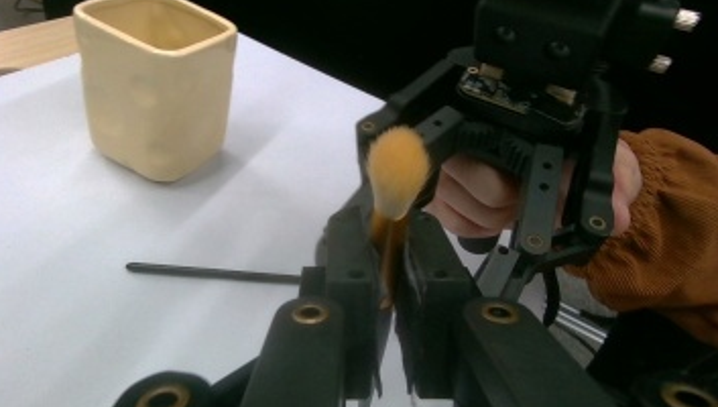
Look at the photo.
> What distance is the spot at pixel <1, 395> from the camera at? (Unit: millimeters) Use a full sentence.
The estimated depth of the spot at pixel <1, 395> from the camera is 199 mm.
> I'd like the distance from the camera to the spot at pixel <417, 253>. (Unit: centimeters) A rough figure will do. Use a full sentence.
In camera coordinates, the spot at pixel <417, 253> has a depth of 9 cm.
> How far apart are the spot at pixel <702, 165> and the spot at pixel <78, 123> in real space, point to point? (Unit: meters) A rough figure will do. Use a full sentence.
The spot at pixel <702, 165> and the spot at pixel <78, 123> are 0.44 m apart.
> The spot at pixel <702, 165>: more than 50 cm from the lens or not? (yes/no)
No.
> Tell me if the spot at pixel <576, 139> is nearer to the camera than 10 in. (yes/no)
Yes.
